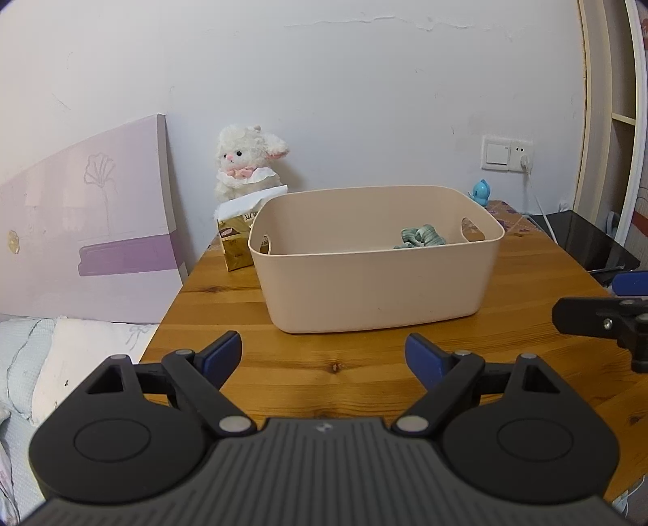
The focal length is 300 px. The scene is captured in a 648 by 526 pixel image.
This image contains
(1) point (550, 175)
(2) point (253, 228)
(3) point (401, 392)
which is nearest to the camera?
(3) point (401, 392)

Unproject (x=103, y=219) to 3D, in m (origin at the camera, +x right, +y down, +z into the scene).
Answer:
(-0.583, -0.118, 0.633)

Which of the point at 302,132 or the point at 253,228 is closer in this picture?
the point at 253,228

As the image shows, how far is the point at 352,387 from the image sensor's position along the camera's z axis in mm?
287

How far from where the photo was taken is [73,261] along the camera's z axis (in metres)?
0.68

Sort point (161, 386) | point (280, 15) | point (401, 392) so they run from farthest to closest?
point (280, 15) > point (401, 392) > point (161, 386)

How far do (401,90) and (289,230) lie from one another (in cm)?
43.0

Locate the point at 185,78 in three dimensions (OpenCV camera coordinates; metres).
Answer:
(-0.326, -0.437, 0.556)

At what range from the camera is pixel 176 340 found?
0.36 meters

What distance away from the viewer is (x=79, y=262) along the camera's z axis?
2.214ft

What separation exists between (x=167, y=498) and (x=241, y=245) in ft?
1.52

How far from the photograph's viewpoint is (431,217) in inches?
18.51

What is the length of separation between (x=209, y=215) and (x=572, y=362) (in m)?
0.80

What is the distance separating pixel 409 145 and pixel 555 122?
1.538ft

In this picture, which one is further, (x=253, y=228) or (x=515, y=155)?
(x=515, y=155)

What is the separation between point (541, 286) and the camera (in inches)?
15.37

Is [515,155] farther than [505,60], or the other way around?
[515,155]

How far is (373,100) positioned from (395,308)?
0.50m

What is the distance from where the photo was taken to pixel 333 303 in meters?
0.32

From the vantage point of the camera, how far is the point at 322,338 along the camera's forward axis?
35.1 cm

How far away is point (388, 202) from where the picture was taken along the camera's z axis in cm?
46.2

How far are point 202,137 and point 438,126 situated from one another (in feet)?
1.85

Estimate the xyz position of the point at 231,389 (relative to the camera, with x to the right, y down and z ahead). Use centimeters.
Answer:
(-9.8, 13.3, 29.0)
